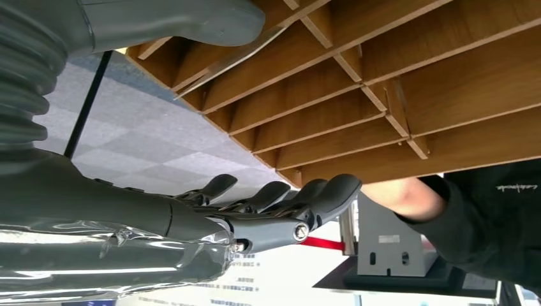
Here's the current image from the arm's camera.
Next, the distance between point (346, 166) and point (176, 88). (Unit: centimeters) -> ~15.4 centimeters
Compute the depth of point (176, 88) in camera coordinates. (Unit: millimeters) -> 193 millimeters from the camera.
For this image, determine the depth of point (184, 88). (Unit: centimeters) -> Looks like 19.4 centimeters.
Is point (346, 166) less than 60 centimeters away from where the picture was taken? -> yep
